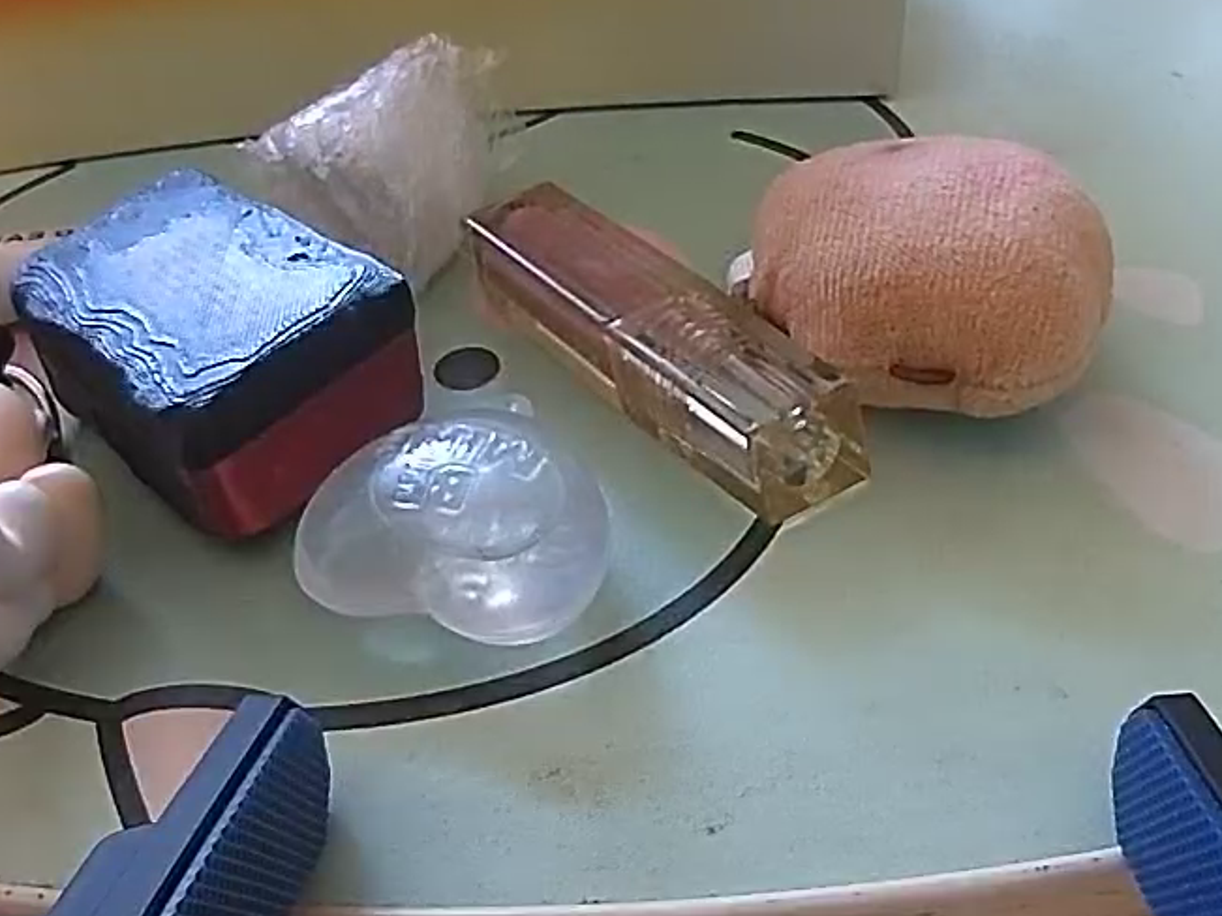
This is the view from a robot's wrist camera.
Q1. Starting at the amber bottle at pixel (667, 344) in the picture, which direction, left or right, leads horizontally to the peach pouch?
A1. right

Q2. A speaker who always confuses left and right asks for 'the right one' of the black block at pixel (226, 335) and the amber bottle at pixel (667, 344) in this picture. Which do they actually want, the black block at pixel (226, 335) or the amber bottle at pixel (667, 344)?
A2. the black block

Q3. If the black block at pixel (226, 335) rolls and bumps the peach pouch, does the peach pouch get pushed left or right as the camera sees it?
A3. right

